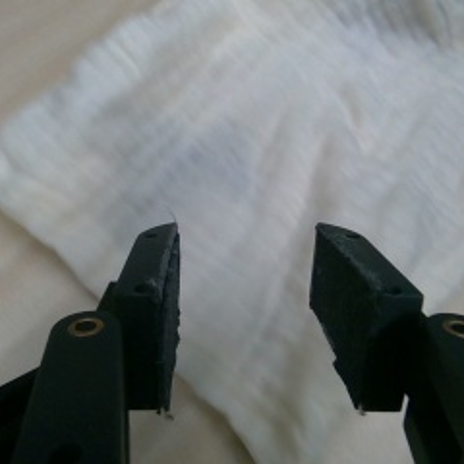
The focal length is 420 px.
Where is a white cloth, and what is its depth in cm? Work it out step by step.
Pixel: (254, 118)
Endpoints: (84, 57), (463, 278)
Size in pixels = √((463 - 84)² + (278 - 57)²) = 439 px
Actual size ≈ 19.6 cm
Distance = focal length × actual size / size in pixels = 420 × 19.6 / 439 = 18.8 cm
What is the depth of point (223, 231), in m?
0.169
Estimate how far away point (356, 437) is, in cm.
14.2
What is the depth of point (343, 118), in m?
0.200
